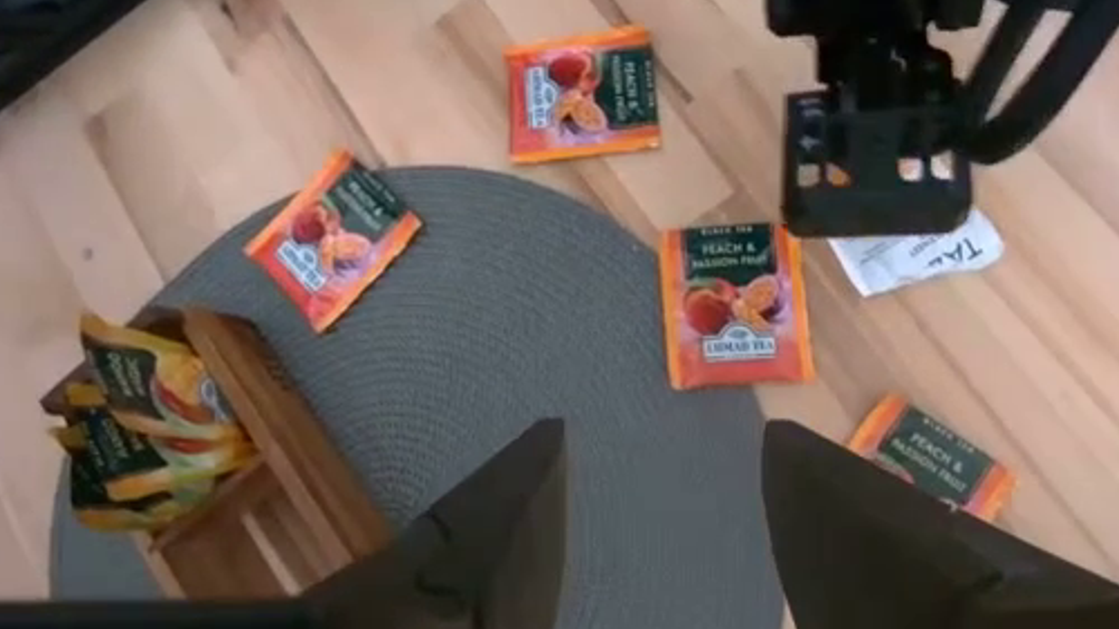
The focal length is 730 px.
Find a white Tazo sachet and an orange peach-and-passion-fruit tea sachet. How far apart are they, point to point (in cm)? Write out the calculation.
White Tazo sachet: at (889, 263), depth ≈ 32.7 cm
Orange peach-and-passion-fruit tea sachet: at (336, 236), depth ≈ 37.2 cm
Difference across the image ≈ 26.8 cm
Depth difference = 37.2 − 32.7 = 4.5 cm
Total distance = √(difference across the image² + depth difference²) = √(26.8² + 4.5²) = 27.2 cm
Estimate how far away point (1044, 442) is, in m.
0.309
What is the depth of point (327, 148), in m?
0.388
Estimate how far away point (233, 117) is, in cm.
40.1
